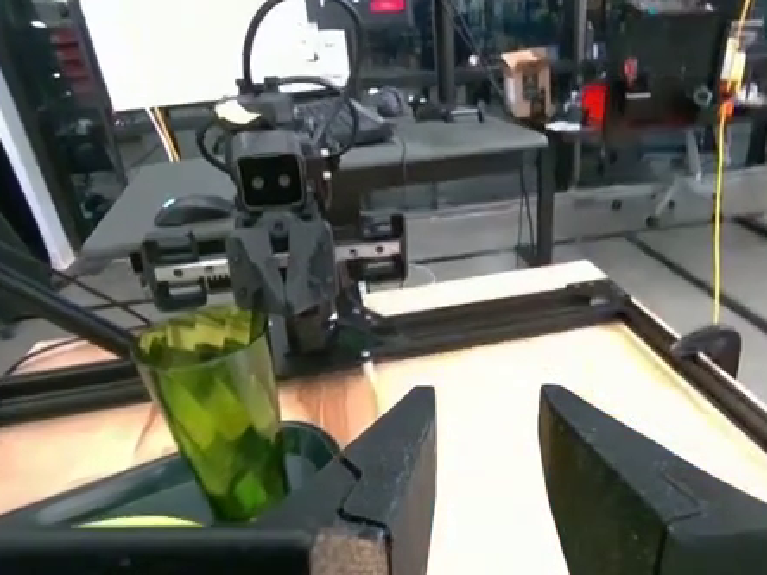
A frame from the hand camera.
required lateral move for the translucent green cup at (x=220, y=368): Left.
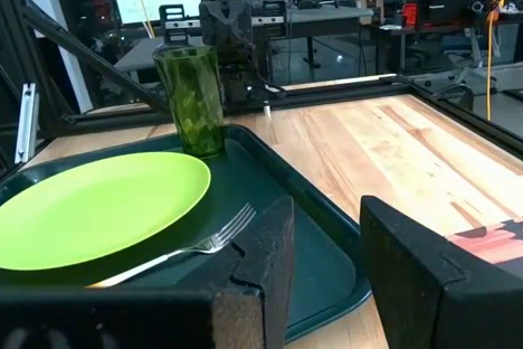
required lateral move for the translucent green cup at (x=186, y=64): Left.
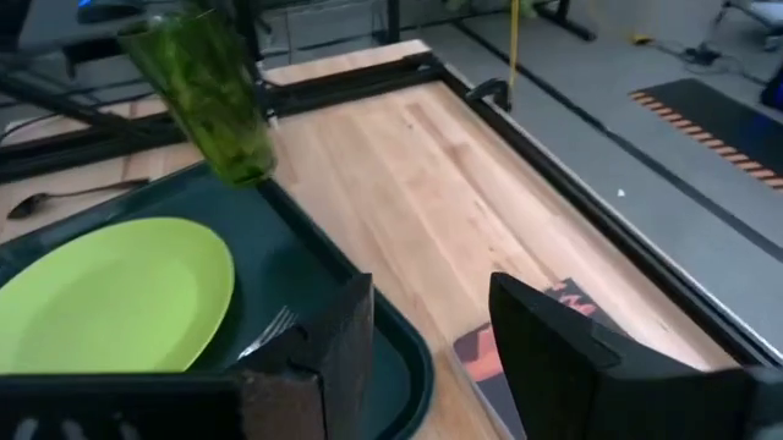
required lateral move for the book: Right.
